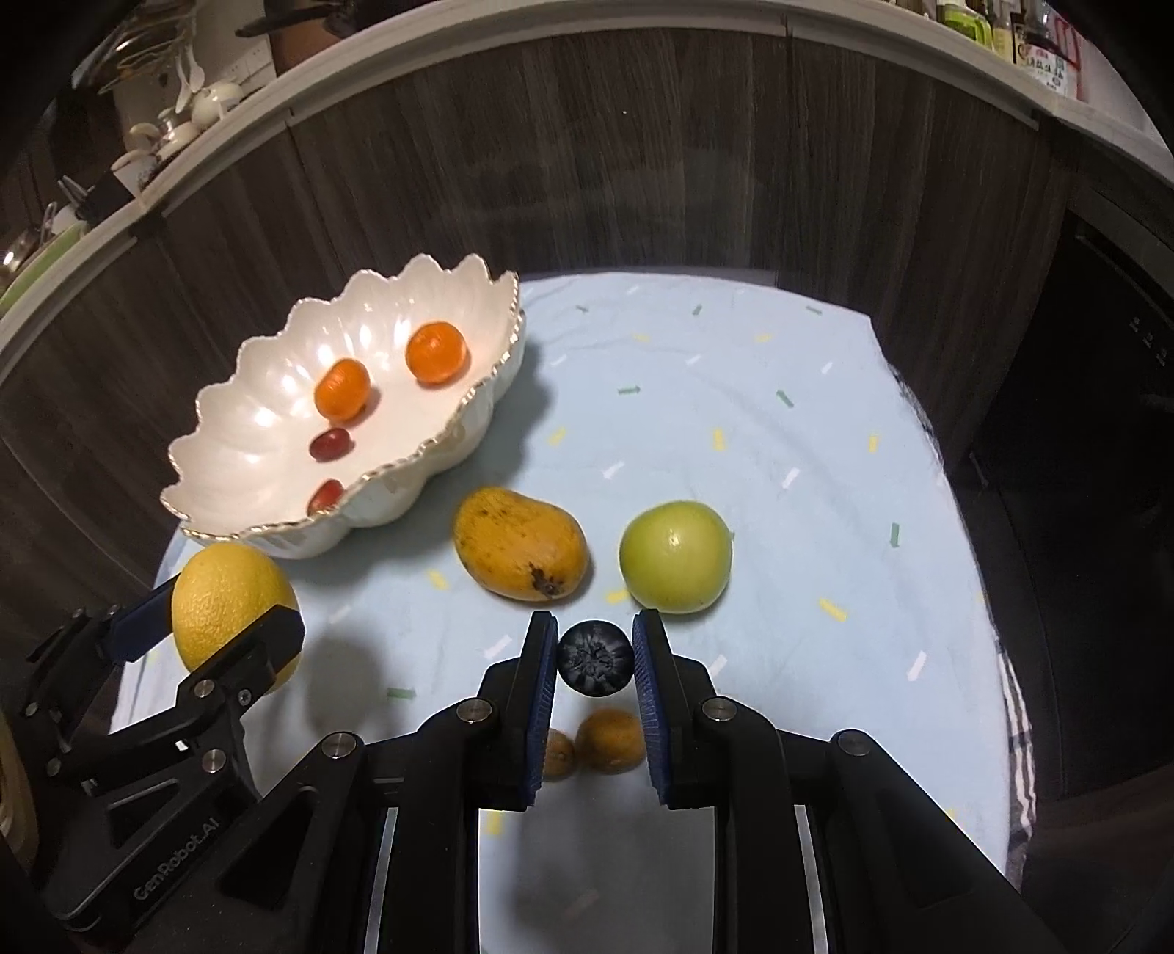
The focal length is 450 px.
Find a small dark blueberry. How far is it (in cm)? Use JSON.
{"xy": [595, 655], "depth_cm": 10.5}
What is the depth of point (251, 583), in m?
0.120
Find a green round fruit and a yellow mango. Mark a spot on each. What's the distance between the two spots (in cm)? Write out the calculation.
Green round fruit: at (676, 556), depth ≈ 16.9 cm
Yellow mango: at (519, 544), depth ≈ 18.8 cm
Difference in the image plane ≈ 6.2 cm
Depth difference = 18.8 - 16.9 = 1.9 cm
Distance = sqrt(difference in the image plane^2 + depth difference^2) = sqrt(6.2^2 + 1.9^2) = 6.5 cm
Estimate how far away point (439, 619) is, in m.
0.205
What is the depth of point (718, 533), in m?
0.173
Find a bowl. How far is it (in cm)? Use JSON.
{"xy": [243, 448], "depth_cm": 27.9}
